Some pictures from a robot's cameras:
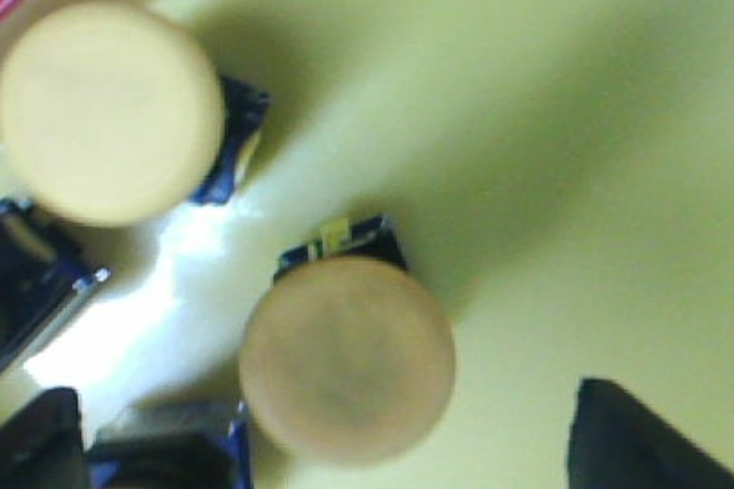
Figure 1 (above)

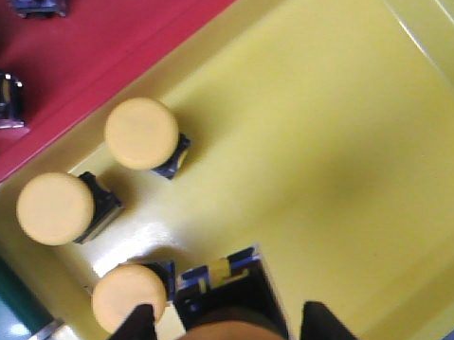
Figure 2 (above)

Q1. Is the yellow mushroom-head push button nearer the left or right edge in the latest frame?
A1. left

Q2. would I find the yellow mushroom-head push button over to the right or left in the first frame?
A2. left

